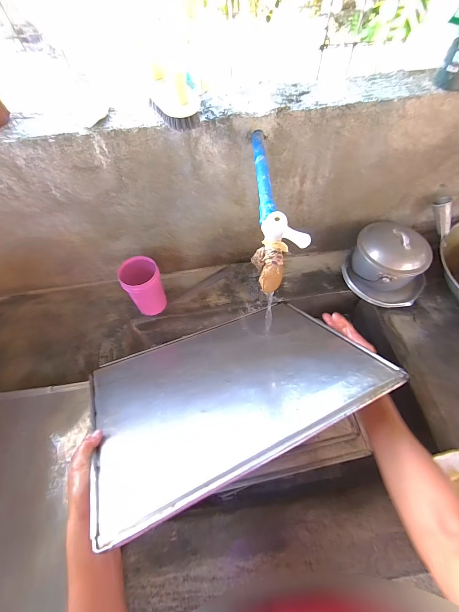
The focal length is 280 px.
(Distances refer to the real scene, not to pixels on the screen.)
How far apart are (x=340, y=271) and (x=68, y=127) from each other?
0.665m

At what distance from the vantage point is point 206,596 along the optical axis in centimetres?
46.4

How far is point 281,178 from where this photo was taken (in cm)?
57.7

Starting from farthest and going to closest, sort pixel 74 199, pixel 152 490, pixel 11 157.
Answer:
pixel 74 199, pixel 11 157, pixel 152 490

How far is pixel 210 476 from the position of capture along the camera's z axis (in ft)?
1.088

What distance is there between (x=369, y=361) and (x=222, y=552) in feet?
1.371

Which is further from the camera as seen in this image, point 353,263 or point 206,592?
point 353,263

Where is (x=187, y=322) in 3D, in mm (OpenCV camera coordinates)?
(-110, 42, 728)

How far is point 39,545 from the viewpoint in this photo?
1.641 ft

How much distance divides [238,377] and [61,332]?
19.47 inches

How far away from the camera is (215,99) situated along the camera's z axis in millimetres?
478

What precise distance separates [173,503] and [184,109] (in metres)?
0.528

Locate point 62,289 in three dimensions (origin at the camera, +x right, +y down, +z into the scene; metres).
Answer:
(-0.463, -0.045, 0.775)

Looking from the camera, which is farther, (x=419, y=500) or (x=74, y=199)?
(x=74, y=199)

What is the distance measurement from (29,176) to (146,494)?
1.782 feet

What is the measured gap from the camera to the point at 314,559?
48.0 cm

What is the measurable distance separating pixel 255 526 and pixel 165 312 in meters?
0.489

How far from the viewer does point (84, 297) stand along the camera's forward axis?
757 mm

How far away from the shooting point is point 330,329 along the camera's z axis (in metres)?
0.558

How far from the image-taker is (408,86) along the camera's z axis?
1.569 ft

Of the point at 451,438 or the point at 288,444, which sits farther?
the point at 451,438

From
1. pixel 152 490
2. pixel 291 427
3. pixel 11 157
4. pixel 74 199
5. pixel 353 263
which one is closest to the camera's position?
pixel 152 490

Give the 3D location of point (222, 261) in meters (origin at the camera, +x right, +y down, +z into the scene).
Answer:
(-0.020, -0.121, 0.764)
